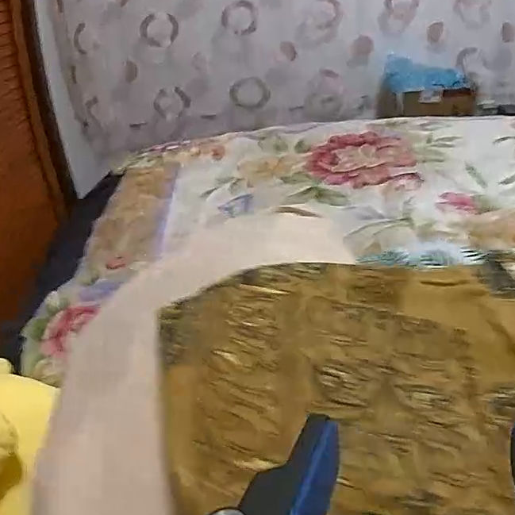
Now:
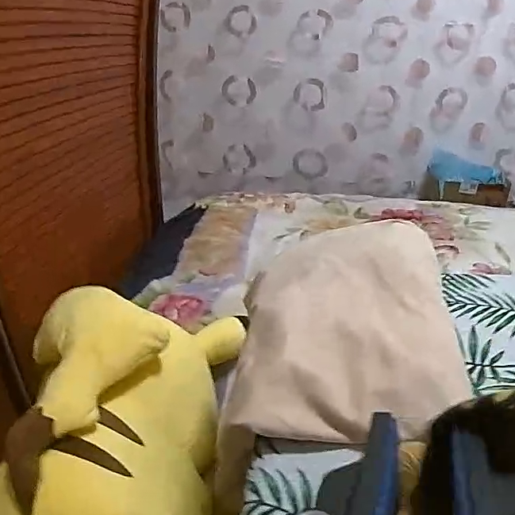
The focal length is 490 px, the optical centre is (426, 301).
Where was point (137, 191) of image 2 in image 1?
[39, 173]
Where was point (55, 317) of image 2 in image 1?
out of view
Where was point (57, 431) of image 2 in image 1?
out of view
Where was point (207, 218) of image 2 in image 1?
[123, 187]
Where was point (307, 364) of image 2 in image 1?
out of view
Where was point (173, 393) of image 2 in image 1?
hidden
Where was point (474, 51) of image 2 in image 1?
out of view
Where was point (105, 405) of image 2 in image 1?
out of view
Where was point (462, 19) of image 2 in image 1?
out of view
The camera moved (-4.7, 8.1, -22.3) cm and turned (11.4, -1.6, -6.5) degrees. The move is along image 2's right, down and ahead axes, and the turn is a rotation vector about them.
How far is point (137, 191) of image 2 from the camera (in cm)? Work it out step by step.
Match in image 1: (39, 173)
Lens distortion: too large to triangulate
Depth by eye ≈ 107.9 cm
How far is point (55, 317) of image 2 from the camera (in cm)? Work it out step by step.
Match in image 1: out of view, so can't triangulate
Depth by eye ≈ 42.4 cm
